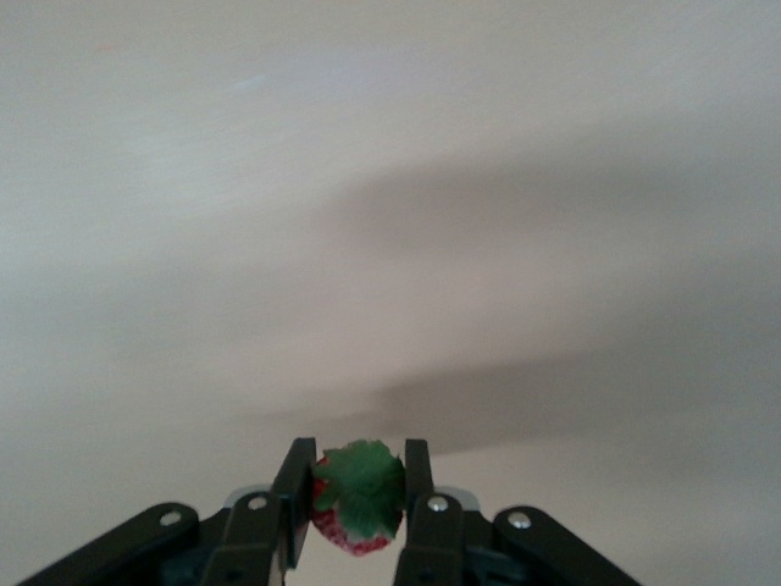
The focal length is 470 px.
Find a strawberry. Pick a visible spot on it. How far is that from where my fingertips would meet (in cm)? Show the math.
Where the fingertips would meet: pixel (362, 466), depth: about 16.4 cm
Strawberry: pixel (359, 479), depth: about 13.4 cm
Forward = object depth - fingertip depth = 13.4 - 16.4 = -3.0 cm
Right of the fingertips: about 0.1 cm
Down from the fingertips: about -0.7 cm
Distance = sqrt(forward^2 + right^2 + down^2) = sqrt((-3.0)^2 + 0.1^2 + (-0.7)^2) = 3.1 cm
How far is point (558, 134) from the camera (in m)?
0.163
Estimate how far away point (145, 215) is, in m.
0.180
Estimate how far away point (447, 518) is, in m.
0.112
